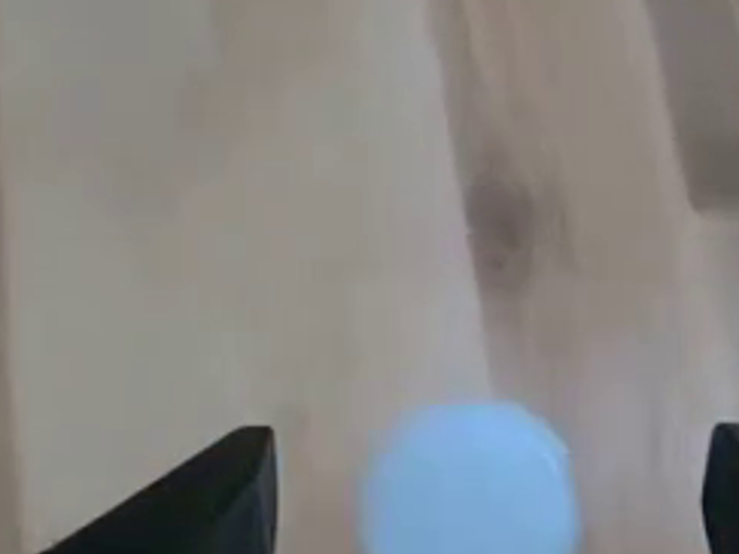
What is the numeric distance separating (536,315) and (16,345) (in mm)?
97

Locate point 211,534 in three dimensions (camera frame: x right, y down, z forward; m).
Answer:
(-0.013, 0.021, 0.080)

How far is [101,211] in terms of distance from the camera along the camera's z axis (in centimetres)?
19.2

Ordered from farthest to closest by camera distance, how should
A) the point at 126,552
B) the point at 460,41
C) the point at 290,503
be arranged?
the point at 460,41, the point at 290,503, the point at 126,552

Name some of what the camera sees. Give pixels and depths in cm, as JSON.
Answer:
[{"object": "white cap", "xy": [466, 506], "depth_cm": 11.6}]

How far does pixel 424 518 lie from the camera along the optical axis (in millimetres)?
116

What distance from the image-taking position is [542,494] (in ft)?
0.382

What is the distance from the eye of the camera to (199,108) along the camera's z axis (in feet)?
0.648

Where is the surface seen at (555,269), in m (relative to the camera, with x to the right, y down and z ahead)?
(0.035, -0.001, 0.187)

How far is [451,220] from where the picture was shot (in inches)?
7.48

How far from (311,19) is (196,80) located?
0.026 m

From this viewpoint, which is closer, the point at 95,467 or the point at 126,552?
the point at 126,552

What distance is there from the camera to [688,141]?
7.59 inches

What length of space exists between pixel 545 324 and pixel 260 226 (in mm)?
57

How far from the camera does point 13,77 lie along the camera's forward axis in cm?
20.0

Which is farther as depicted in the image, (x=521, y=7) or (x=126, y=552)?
(x=521, y=7)

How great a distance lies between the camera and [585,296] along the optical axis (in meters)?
0.185

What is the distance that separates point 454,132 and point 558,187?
0.023 metres
